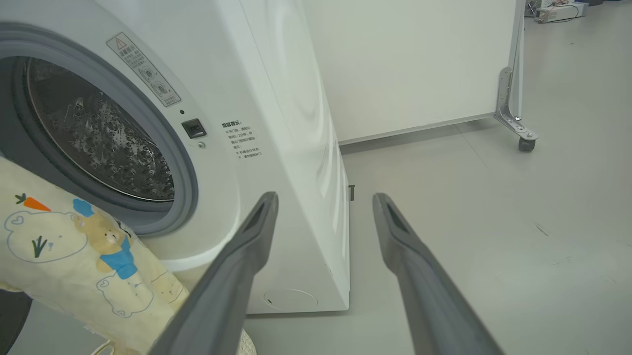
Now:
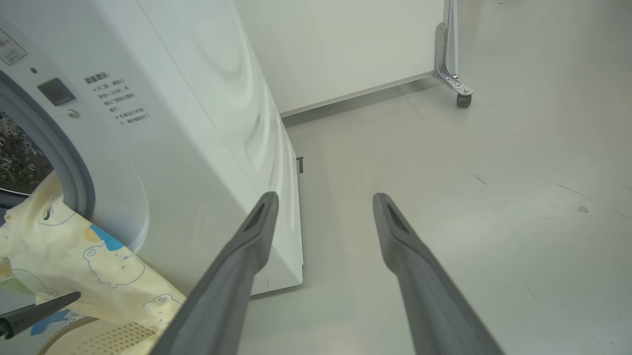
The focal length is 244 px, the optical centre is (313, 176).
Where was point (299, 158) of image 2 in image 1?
[351, 185]
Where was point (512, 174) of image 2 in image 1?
[578, 229]
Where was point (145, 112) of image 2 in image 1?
[259, 151]
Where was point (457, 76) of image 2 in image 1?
[520, 118]
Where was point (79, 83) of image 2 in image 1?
[217, 126]
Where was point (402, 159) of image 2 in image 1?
[456, 199]
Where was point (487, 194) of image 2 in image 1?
[549, 247]
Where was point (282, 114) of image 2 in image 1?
[340, 143]
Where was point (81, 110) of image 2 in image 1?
[208, 143]
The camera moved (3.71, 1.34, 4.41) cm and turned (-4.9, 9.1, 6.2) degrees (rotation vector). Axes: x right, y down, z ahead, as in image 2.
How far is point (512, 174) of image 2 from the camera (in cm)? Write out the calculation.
In image 1: (578, 229)
Lens distortion: too large to triangulate
Depth ≈ 53.1 cm
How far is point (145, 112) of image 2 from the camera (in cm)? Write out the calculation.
In image 1: (259, 151)
Lens distortion: small
With the camera's turn undone = (259, 151) rotated by (4.9, -9.1, -6.2) degrees = (212, 136)
Shift in x = 212 - 145 = 67 px
Pixels from centre = 212 - 313 = -101 px
Depth = (focal length × move right - pixels from centre × move ahead) / shift = (244 × 3.71 - (-101) × 4.41) / 67 = (905.24 - (-445.41)) / 67 = 1350.65 / 67 = 20.2 cm
